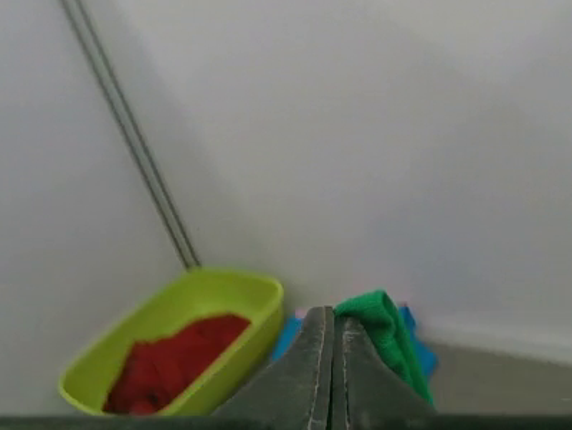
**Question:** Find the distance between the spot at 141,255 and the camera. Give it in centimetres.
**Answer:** 107.0

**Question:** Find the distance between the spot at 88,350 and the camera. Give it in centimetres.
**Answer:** 97.7

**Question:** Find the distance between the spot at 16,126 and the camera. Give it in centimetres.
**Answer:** 88.5

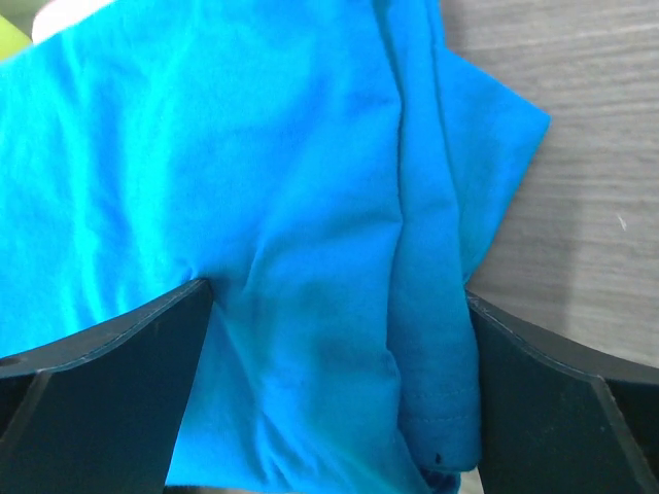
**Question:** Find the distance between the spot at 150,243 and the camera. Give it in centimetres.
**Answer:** 14.2

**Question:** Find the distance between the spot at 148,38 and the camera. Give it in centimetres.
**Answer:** 14.5

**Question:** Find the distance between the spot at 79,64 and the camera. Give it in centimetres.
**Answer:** 15.7

